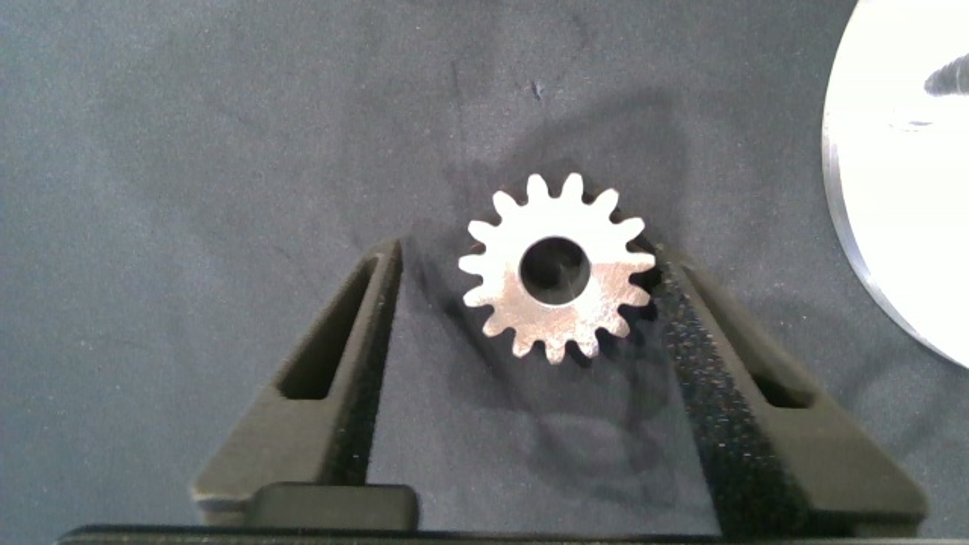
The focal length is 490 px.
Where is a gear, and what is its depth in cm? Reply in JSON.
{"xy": [556, 264], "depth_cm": 12.8}
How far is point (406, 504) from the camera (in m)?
0.062
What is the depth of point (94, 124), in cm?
13.4
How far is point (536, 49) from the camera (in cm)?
12.0
